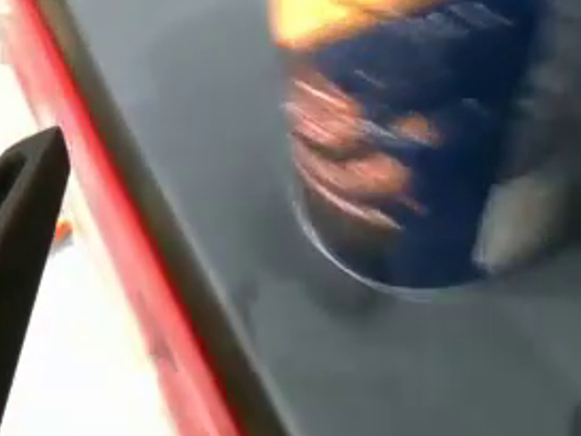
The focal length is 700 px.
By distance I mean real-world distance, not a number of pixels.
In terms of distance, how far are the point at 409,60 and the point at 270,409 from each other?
0.096 metres

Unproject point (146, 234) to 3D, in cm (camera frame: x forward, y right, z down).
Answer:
(19.2, -3.9, 0.4)

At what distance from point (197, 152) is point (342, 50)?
104 mm

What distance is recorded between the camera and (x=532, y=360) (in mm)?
165

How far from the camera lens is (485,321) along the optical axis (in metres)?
0.171

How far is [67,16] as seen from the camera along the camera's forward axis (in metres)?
0.238

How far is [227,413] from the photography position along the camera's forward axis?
16.6cm

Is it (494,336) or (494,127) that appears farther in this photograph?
(494,336)

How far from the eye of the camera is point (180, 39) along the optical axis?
22.7cm

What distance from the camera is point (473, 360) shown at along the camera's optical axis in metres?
0.167

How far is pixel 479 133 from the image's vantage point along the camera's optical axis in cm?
11.5

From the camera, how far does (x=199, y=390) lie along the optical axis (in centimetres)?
17.0

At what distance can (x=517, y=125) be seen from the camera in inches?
4.54

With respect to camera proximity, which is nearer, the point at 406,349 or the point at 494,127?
the point at 494,127

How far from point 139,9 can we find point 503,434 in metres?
0.174

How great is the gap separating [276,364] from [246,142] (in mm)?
67

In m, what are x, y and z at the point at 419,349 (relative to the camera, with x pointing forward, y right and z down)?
(0.170, 0.031, 0.032)

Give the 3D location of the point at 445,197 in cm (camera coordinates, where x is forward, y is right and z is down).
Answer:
(13.3, 2.9, -0.4)

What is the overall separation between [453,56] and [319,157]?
44mm

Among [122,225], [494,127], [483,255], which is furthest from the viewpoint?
[122,225]

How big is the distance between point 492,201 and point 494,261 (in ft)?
0.108

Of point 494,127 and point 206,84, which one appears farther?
point 206,84

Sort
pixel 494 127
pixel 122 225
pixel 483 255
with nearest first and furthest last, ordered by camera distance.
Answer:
pixel 494 127 < pixel 483 255 < pixel 122 225
